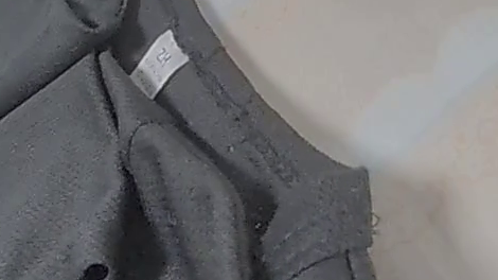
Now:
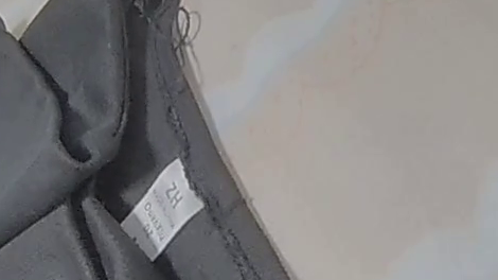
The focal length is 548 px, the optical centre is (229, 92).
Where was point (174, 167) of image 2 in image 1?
[165, 36]
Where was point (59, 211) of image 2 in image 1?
[74, 68]
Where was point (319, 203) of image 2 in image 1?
[307, 64]
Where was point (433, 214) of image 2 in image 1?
[404, 67]
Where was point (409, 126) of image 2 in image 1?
[384, 5]
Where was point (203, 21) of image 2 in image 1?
out of view
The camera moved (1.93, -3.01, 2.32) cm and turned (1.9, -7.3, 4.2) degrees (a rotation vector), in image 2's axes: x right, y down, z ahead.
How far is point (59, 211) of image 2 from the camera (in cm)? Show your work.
In image 1: (74, 68)
Lens distortion: too large to triangulate
Depth by eye ≈ 15.6 cm
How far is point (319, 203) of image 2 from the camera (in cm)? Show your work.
In image 1: (307, 64)
Lens distortion: small
Without the rotation = (307, 64) rotated by (-1.9, 7.3, -4.2) degrees = (378, 73)
Disparity in y = 73 - 203 = -130 px
Pixels from centre = 73 - 92 = -19 px
Depth = (focal length · move down - pixels from centre · move ahead) / disparity = (548 · (-3.01) - (-19) · 2.32) / (-130) = (-1649.48 - (-44.08)) / (-130) = -1605.4 / (-130) = 12.3 cm
